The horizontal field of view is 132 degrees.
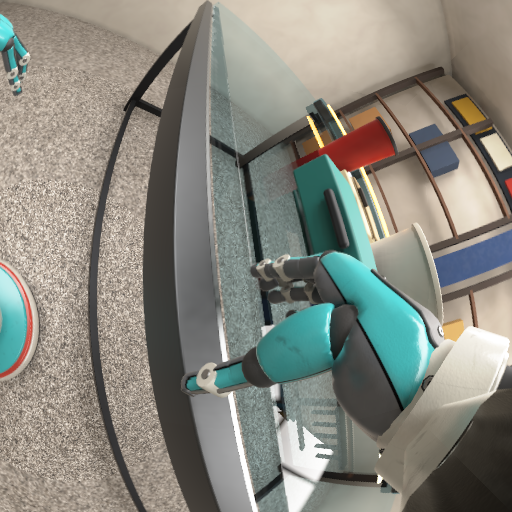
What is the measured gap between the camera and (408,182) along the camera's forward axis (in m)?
1.867

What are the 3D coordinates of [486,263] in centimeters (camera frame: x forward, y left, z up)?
(105.4, -178.8, -5.8)

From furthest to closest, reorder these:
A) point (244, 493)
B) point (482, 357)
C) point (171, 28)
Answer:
point (171, 28) > point (244, 493) > point (482, 357)

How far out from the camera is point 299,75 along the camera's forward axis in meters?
1.856

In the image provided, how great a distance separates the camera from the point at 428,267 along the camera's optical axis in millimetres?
236

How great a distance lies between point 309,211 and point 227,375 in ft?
0.483

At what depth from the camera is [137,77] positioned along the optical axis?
3.695ft

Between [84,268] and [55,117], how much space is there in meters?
0.835

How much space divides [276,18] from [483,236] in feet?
9.145

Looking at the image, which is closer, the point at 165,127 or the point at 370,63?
the point at 165,127

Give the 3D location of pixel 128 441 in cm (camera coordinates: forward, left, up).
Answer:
(57.2, 51.9, -75.6)

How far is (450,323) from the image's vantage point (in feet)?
4.291

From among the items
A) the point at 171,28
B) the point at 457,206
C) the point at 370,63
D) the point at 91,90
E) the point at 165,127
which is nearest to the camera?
the point at 165,127

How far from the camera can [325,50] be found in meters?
1.522

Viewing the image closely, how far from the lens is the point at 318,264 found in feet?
0.272

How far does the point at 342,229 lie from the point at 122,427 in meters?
1.022

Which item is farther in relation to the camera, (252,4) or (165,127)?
(252,4)

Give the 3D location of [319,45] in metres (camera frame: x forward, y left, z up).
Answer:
(1.468, -0.646, 2.140)

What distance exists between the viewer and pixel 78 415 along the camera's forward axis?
47.8cm

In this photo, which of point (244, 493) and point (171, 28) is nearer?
point (244, 493)

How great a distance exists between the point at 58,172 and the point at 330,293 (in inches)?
45.26

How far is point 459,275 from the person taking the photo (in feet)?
3.970

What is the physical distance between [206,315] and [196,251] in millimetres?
48
